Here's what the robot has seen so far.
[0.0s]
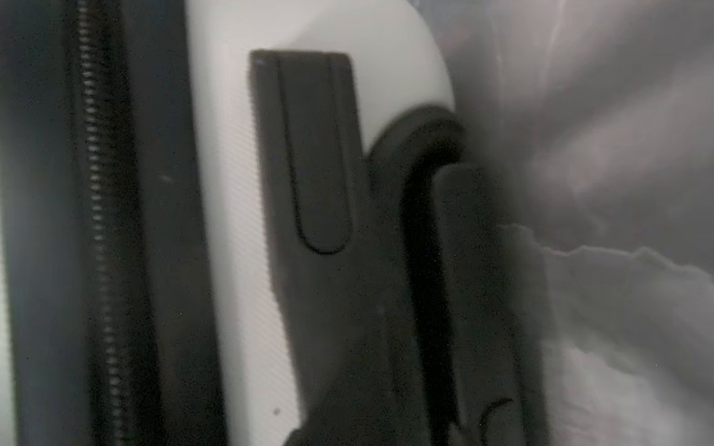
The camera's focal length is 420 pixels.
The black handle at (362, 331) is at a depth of 0.091 meters.
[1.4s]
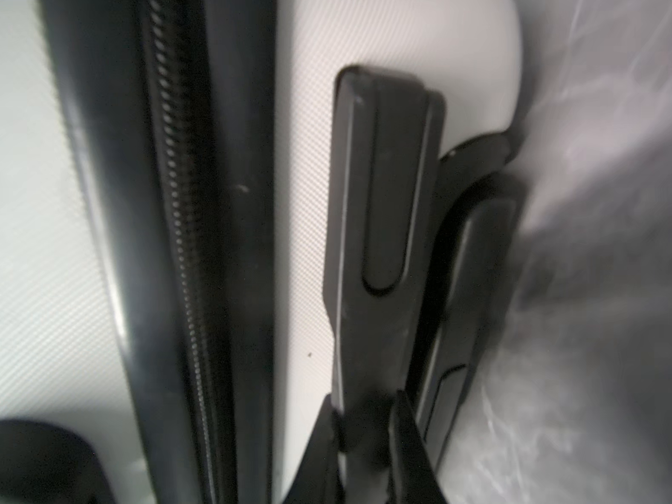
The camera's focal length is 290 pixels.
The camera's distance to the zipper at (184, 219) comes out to 0.067 meters.
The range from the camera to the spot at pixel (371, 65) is 0.062 meters.
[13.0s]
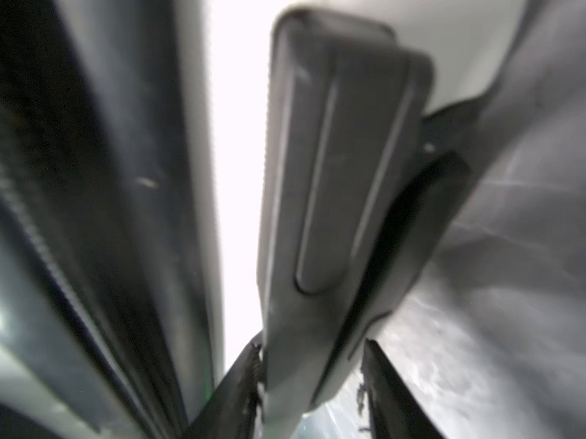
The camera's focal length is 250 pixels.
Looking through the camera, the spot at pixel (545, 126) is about 0.065 meters away.
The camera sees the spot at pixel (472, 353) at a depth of 0.090 meters.
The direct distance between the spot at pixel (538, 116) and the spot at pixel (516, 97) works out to 0.010 meters.
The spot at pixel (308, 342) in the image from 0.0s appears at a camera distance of 0.087 meters.
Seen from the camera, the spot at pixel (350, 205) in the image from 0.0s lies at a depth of 0.094 meters.
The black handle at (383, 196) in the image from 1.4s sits 0.063 meters from the camera.
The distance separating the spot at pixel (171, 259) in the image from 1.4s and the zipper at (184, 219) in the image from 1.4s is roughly 0.009 meters.
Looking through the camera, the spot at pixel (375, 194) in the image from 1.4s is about 0.062 meters away.
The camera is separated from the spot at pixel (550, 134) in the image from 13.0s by 0.064 meters.
